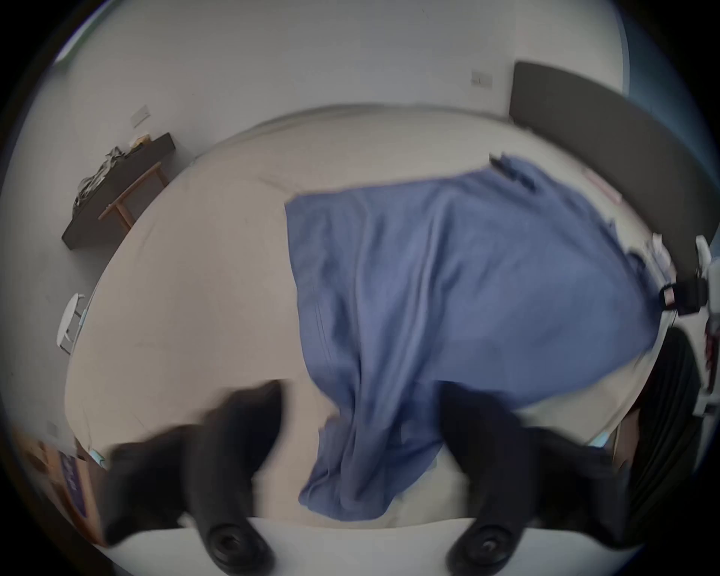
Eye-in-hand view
1. I'd like the distance from the camera to the surface at (330, 115). Reply in plain English.
The depth of the surface at (330, 115) is 0.828m.
2. I'd like the distance from the camera to the surface at (249, 258). Reply in plain English.
The depth of the surface at (249, 258) is 0.254m.
3. I'd like the distance from the camera to the surface at (273, 233). Reply in plain English.
The depth of the surface at (273, 233) is 0.277m.
4. I'd like the distance from the camera to the surface at (236, 370). Reply in plain English.
The depth of the surface at (236, 370) is 0.169m.
5. I'd like the distance from the camera to the surface at (271, 135). Reply in plain English.
The depth of the surface at (271, 135) is 0.711m.
6. I'd like the distance from the camera to the surface at (363, 138). Reply in plain English.
The depth of the surface at (363, 138) is 0.518m.
